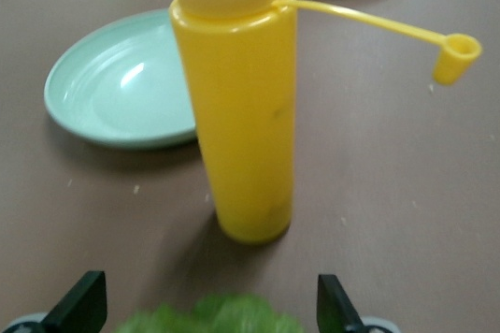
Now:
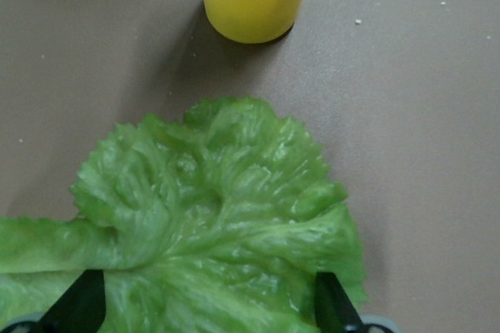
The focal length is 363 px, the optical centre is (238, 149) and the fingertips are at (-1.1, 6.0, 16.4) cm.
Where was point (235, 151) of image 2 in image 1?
out of view
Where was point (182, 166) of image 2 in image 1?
out of view
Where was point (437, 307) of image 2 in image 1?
out of view
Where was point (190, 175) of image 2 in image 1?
out of view
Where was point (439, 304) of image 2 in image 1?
out of view
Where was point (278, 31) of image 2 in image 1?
[274, 231]
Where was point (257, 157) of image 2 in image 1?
out of view
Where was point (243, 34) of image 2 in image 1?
[246, 234]
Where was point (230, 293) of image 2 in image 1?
out of view
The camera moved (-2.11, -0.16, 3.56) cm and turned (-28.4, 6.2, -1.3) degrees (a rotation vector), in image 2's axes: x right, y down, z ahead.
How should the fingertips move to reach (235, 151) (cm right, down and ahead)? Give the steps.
Match in image 1: out of view, so can't triangulate
Estimated depth: about 14.7 cm
Right of the camera = (x - centre x) * depth / focal length = (235 - 238) * 14.7 / 363 = -0.1 cm
Down from the camera = (y - centre y) * depth / focal length = (151 - 149) * 14.7 / 363 = 0.1 cm
From the fingertips = (right, down, depth) - fingertips = (-0.1, 0.1, 14.7) - (-1.1, 6.0, 16.4) = (1.0, -5.9, -1.7) cm
Between the fingers? no
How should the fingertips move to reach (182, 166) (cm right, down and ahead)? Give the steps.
Match in image 1: out of view, so can't triangulate
Estimated depth: about 14.6 cm
Right of the camera = (x - centre x) * depth / focal length = (182 - 238) * 14.6 / 363 = -2.3 cm
Down from the camera = (y - centre y) * depth / focal length = (166 - 149) * 14.6 / 363 = 0.7 cm
From the fingertips = (right, down, depth) - fingertips = (-2.3, 0.7, 14.6) - (-1.1, 6.0, 16.4) = (-1.2, -5.3, -1.8) cm
Between the fingers? no
